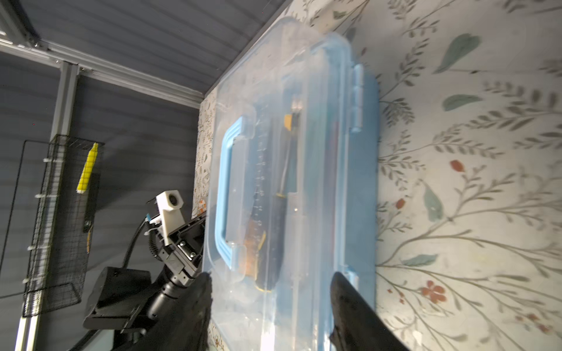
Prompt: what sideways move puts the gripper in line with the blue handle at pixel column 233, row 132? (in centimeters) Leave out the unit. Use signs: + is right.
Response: -3.5

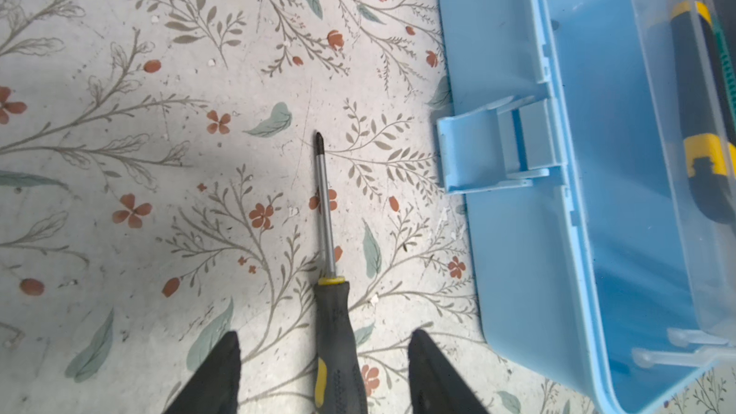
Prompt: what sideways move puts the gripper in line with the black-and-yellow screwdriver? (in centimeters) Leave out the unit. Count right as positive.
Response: 0.9

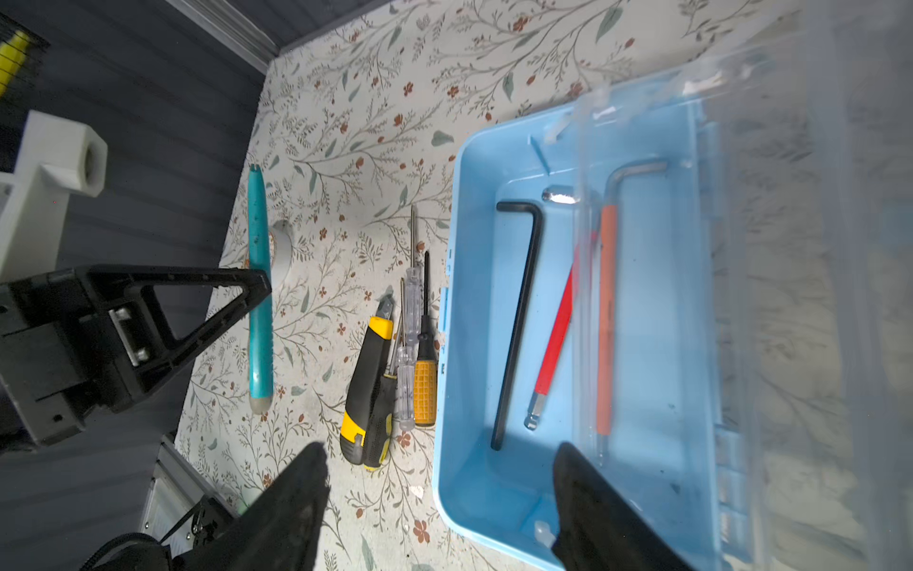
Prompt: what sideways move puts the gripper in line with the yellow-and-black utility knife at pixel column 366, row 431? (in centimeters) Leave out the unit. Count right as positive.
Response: -7.2

